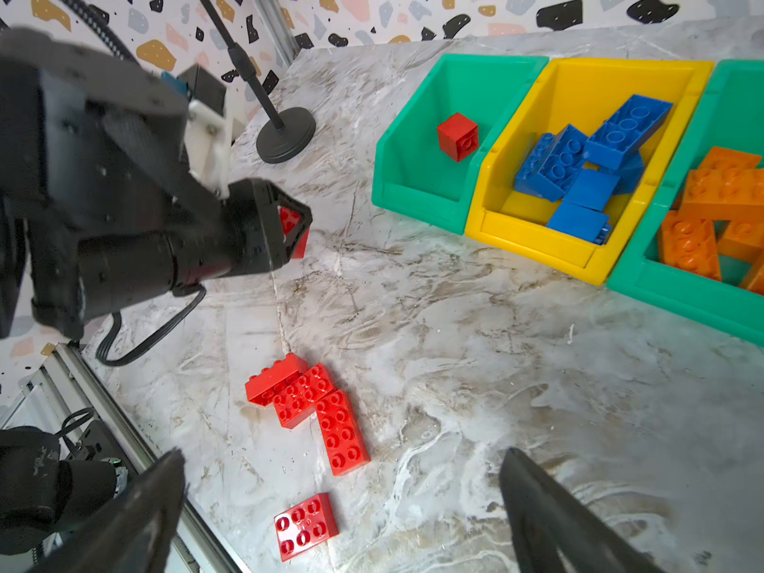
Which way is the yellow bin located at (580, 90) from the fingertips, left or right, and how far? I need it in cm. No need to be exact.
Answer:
23 right
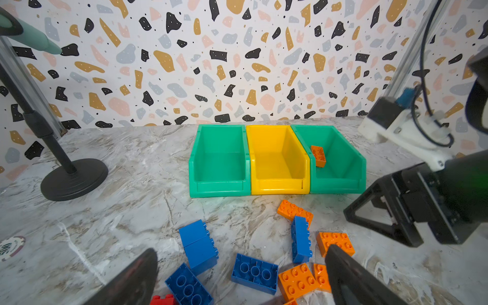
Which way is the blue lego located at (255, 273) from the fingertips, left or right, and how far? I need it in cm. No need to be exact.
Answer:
2 right
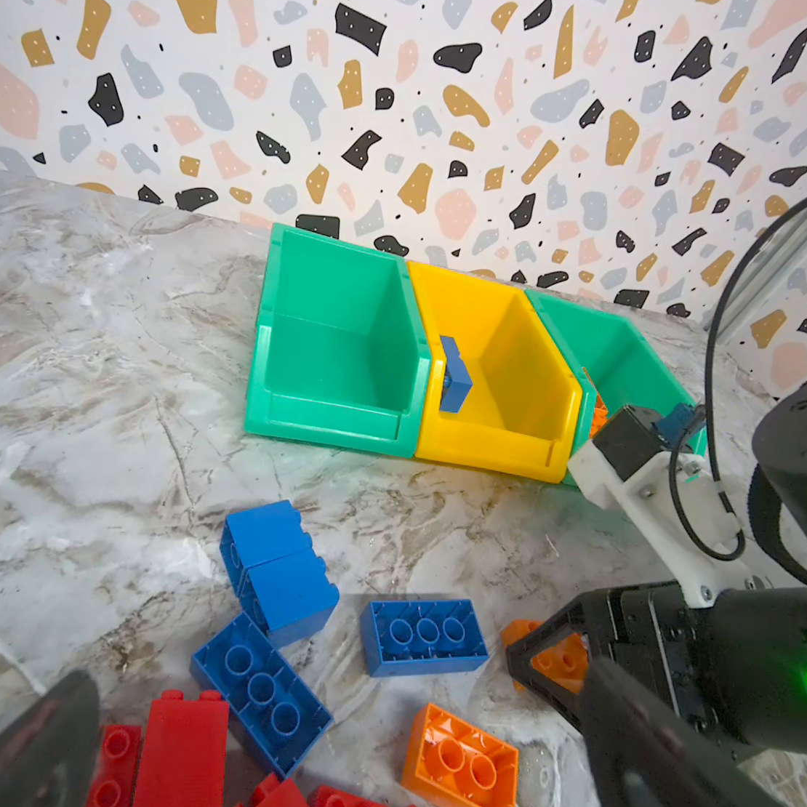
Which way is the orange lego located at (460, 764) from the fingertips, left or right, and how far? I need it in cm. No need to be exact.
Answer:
6 right
